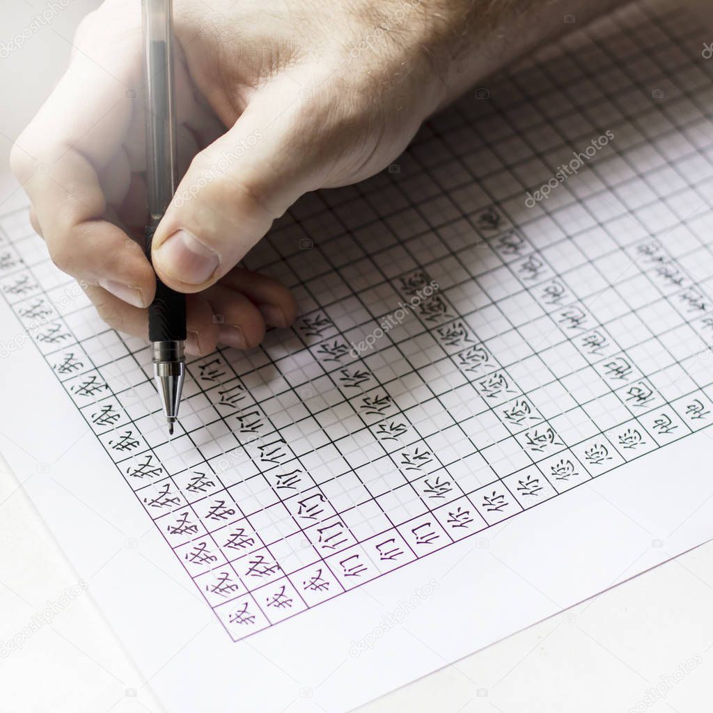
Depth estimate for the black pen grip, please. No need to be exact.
337 millimeters.
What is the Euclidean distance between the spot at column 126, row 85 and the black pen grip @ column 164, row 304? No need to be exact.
67 millimeters.
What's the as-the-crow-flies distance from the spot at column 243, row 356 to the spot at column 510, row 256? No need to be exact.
93 millimeters.
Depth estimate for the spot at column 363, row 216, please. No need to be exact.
396 millimeters.
